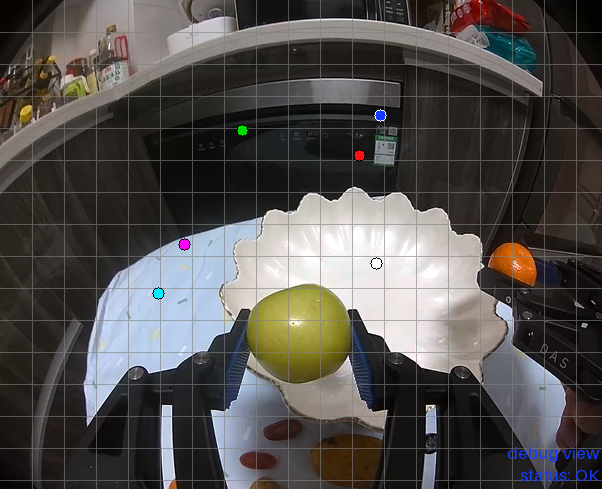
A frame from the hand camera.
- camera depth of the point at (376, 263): 0.29 meters.
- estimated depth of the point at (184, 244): 0.35 meters.
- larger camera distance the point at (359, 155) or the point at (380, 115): The point at (359, 155).
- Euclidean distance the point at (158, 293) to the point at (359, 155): 0.43 meters.
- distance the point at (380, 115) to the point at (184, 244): 0.42 meters.
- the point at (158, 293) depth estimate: 0.28 meters.
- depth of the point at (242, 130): 0.41 meters.
